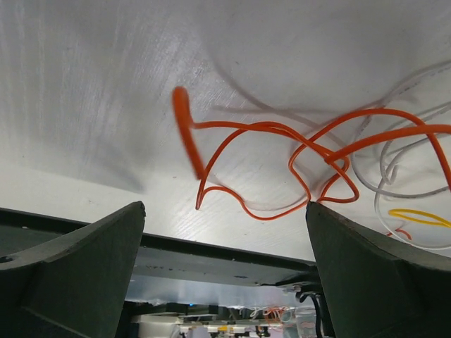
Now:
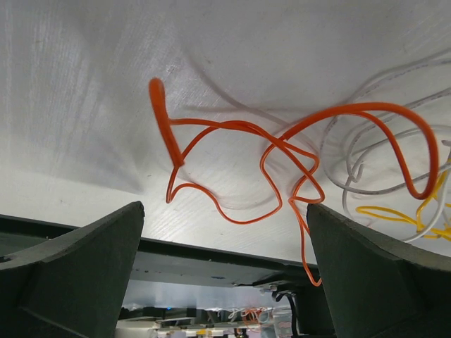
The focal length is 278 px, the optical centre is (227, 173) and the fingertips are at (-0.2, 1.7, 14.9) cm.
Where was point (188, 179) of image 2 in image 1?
[214, 182]
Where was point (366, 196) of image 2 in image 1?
[400, 199]
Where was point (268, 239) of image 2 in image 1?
[294, 239]
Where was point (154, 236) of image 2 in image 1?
[178, 235]
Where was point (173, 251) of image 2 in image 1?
[196, 251]
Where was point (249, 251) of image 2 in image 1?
[273, 251]
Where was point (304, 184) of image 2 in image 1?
[333, 185]
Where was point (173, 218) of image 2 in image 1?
[197, 219]
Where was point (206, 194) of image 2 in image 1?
[232, 195]
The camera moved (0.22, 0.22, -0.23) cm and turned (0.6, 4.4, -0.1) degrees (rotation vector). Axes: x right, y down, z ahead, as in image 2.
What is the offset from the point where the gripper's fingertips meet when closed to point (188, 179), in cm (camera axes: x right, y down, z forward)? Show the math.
Same point in image 1: (214, 182)
Lens distortion: small
Corrected for the turn = (214, 182) rotated by (-0.6, -4.4, 0.1) degrees = (192, 185)
Parallax in y = 185 - 179 = 6 px, too small to triangulate
Estimated depth ≈ 14.2 cm
Right of the camera = (x - centre x) · depth / focal length = (188 - 227) · 14.2 / 278 = -2.0 cm
Down from the camera = (y - centre y) · depth / focal length = (179 - 173) · 14.2 / 278 = 0.3 cm
Offset = (right, down, depth) - fingertips = (-2.0, 0.3, 14.2) - (-0.2, 1.7, 14.9) = (-1.8, -1.4, -0.7) cm
Between the fingers? maybe
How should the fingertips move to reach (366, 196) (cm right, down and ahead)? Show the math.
Same point in image 1: (400, 199)
Lens distortion: small
Corrected for the turn = (400, 199) rotated by (-0.6, -4.4, 0.1) degrees = (372, 201)
Parallax in x = 372 - 366 = 6 px, too small to triangulate
Estimated depth ≈ 15.9 cm
Right of the camera ≈ 8.1 cm
Down from the camera ≈ 1.3 cm
Offset = (right, down, depth) - fingertips = (8.1, 1.3, 15.9) - (-0.2, 1.7, 14.9) = (8.3, -0.4, 1.0) cm
Between the fingers? no
